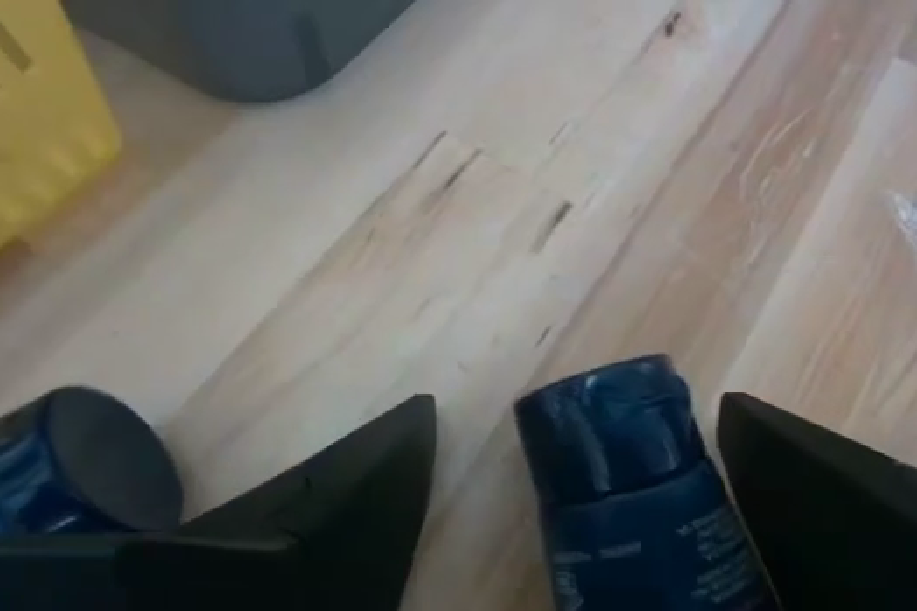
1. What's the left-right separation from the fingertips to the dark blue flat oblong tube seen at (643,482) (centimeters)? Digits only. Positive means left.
-0.6
